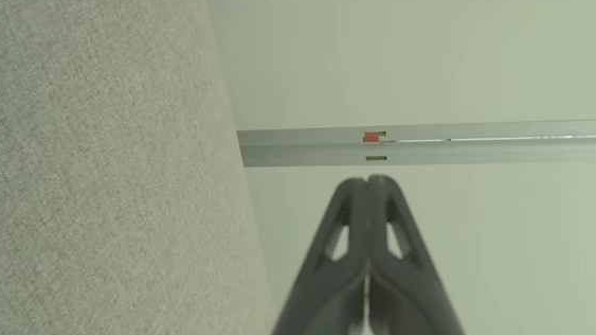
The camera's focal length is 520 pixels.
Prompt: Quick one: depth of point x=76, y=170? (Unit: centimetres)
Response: 24.8 cm

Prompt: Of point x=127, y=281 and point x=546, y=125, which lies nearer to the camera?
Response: point x=127, y=281

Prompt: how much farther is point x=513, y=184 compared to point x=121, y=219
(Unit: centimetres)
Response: 50.5 cm

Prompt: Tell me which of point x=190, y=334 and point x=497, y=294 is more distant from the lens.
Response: point x=497, y=294

